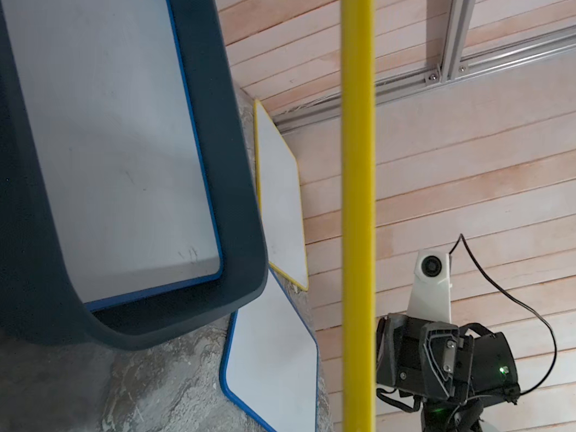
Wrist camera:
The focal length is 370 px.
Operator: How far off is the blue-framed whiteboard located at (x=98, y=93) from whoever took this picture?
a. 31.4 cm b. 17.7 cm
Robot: a
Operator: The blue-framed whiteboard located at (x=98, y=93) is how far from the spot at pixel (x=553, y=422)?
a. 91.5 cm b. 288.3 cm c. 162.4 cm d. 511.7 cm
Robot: a
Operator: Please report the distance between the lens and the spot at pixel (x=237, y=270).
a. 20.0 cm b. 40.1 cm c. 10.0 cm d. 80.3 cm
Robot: b
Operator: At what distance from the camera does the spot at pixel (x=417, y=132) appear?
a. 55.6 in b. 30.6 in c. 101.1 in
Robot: b
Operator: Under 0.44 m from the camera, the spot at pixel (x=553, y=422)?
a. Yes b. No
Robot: b
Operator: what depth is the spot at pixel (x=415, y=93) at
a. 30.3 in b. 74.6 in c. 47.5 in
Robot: a
